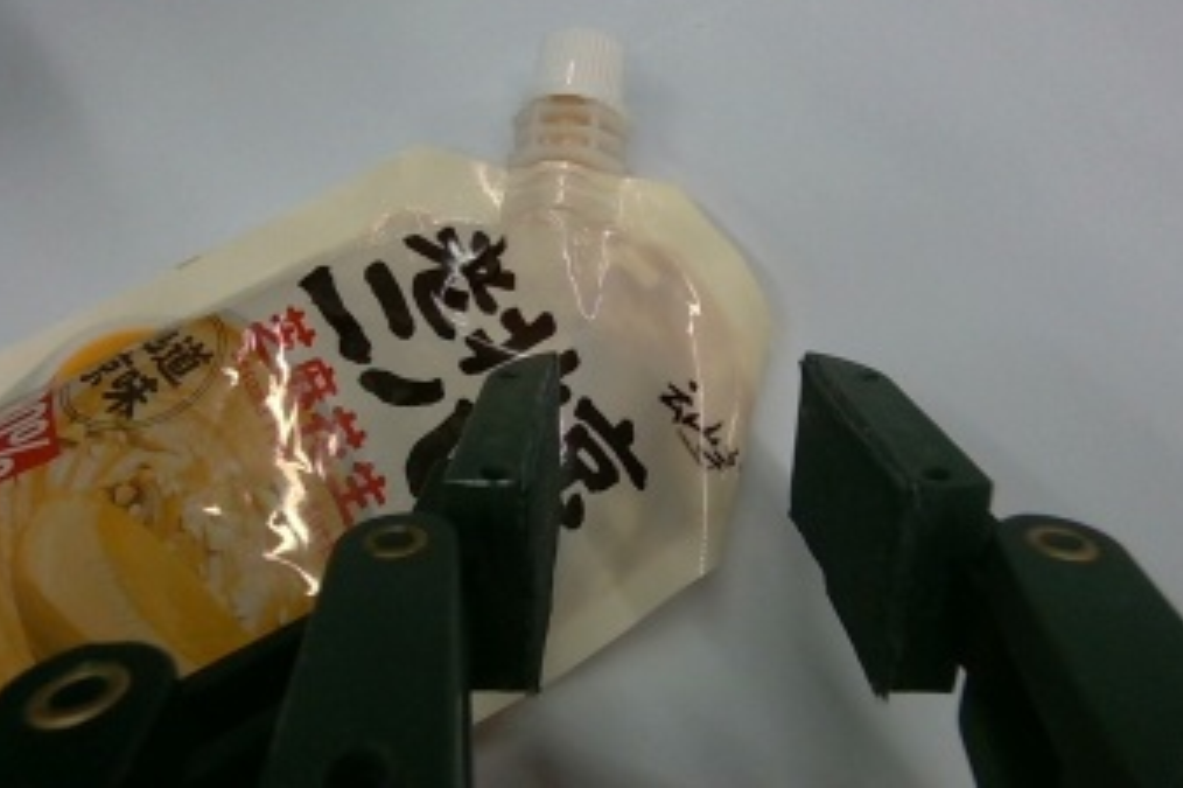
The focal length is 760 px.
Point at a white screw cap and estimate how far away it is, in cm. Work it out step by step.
Position in the image: (582, 50)
Opposite edges: (544, 56), (622, 76)
Apparent size = √((622 − 544)² + (76 − 56)²) = 81 px
Actual size ≈ 1.5 cm
Depth = focal length × actual size / apparent size = 760 × 1.5 / 81 = 14.1 cm
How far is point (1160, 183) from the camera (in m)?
0.14
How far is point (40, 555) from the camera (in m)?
0.10
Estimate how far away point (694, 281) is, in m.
0.13
